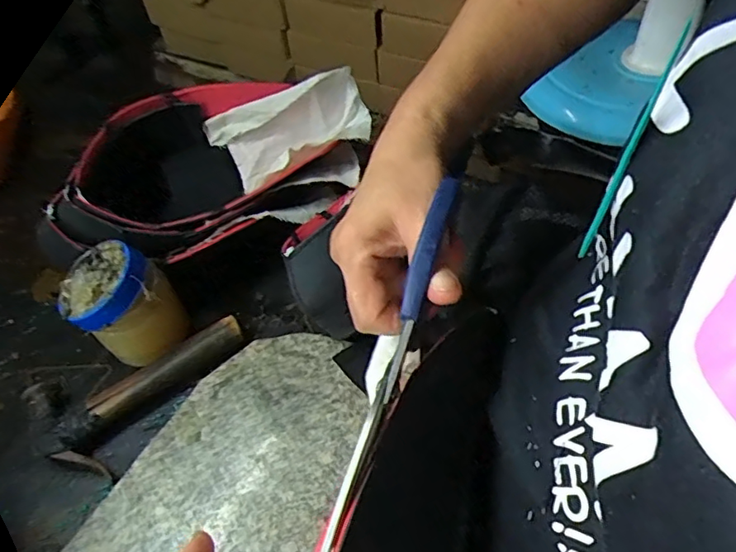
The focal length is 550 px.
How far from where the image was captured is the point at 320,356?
0.473 metres

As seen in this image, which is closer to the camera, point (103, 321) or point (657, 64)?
point (103, 321)

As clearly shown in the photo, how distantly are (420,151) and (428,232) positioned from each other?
5.8 cm

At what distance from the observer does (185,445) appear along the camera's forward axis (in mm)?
436

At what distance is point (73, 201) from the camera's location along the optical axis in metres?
0.510

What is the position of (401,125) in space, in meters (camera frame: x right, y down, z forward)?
(0.019, -0.083, 0.303)

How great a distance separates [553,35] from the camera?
323 millimetres

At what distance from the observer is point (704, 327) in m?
0.176

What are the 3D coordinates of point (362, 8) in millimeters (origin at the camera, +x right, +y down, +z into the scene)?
(-12, -537, 1104)

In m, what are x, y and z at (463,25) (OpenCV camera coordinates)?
(0.056, -0.146, 0.319)

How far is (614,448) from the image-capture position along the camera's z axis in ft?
0.631

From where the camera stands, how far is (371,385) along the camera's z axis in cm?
31.0

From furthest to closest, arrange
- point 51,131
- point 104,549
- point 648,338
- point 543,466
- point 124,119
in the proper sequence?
point 51,131 > point 124,119 > point 104,549 > point 543,466 > point 648,338

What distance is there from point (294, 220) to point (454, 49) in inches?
10.48

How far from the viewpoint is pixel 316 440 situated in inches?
16.87

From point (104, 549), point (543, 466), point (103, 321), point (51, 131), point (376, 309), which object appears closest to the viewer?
point (543, 466)

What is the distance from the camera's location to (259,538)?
387 mm

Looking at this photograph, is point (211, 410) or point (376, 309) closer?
point (376, 309)

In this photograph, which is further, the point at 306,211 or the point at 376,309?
the point at 306,211

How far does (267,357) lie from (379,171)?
0.246 m

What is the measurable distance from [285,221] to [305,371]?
151 mm

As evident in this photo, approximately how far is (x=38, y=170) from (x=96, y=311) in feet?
1.484

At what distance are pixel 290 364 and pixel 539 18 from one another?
12.58 inches
